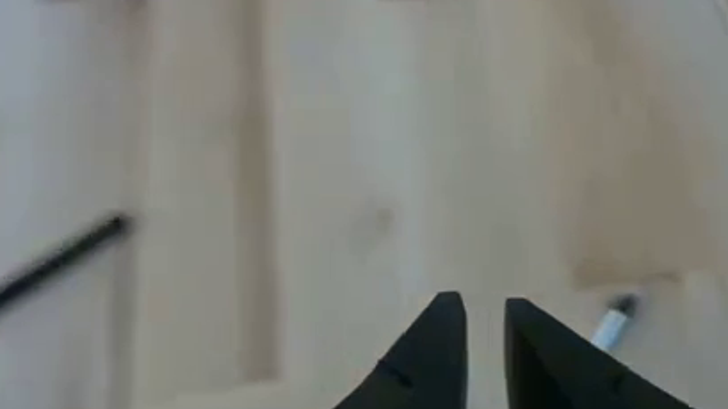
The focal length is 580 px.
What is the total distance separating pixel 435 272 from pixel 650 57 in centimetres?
11.5

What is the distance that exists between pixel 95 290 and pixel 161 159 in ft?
0.15

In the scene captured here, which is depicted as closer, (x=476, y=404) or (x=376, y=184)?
(x=476, y=404)

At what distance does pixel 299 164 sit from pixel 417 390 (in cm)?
13.4

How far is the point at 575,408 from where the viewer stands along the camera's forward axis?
6.3cm

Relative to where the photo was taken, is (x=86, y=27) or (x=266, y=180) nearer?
(x=266, y=180)

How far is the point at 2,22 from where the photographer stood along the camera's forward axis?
0.23m

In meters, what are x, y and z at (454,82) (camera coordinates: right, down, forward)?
(0.033, -0.043, 0.203)

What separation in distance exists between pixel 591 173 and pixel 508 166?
2.8cm

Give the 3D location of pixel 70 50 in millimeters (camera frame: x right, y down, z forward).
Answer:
(-105, -56, 225)

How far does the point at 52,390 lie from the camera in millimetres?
170

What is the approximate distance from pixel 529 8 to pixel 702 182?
9.1 cm

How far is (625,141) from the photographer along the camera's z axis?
7.35 inches

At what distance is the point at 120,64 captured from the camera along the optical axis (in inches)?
8.65

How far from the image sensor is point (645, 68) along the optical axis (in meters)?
0.20

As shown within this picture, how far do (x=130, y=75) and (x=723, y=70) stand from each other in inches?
8.41

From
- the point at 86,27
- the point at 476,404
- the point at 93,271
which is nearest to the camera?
the point at 476,404

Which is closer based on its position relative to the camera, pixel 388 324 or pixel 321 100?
pixel 388 324

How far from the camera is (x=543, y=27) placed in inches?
8.29

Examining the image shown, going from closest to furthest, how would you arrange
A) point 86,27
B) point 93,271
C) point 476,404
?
point 476,404
point 93,271
point 86,27

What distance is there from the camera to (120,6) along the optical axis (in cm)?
23.2

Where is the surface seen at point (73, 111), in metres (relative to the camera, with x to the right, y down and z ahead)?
(-0.099, -0.032, 0.213)

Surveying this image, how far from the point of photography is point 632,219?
174mm
